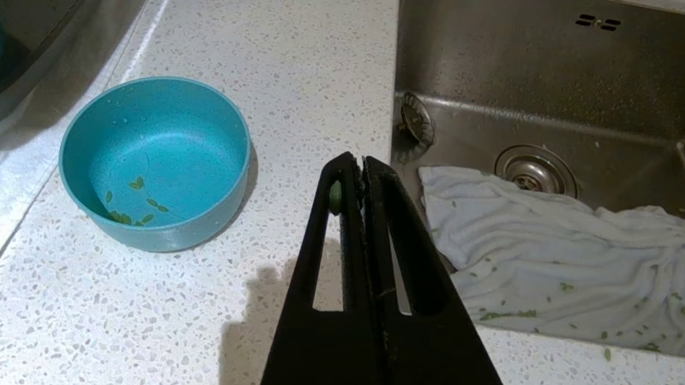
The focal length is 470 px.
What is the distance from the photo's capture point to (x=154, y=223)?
0.954ft

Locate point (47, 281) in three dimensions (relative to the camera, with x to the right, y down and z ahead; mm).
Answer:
(-180, 54, 271)

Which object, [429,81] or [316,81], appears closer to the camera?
[316,81]

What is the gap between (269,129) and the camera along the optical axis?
0.344 metres

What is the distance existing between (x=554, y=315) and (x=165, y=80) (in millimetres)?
464

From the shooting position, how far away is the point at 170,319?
0.270m

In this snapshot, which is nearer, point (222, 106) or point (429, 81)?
point (222, 106)

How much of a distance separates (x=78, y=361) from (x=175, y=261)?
0.076 m

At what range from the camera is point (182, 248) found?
0.284 metres

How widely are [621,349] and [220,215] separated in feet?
0.894

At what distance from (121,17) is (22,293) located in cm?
23.3

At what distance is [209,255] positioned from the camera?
29.3cm

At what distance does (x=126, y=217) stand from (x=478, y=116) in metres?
0.499

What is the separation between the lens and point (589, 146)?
2.148 feet

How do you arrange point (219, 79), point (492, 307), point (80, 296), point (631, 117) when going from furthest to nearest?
point (631, 117) > point (492, 307) > point (219, 79) > point (80, 296)

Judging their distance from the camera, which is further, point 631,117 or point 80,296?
point 631,117

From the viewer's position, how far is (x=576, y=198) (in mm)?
612

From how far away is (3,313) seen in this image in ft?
0.847

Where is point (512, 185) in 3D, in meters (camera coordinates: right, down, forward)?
(0.211, -0.010, 0.592)

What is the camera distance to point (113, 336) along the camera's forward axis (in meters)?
0.261

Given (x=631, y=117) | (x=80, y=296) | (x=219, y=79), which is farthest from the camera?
(x=631, y=117)

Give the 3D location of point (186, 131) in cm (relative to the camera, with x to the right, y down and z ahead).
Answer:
(-10.9, -4.3, 31.9)

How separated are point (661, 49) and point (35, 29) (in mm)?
638
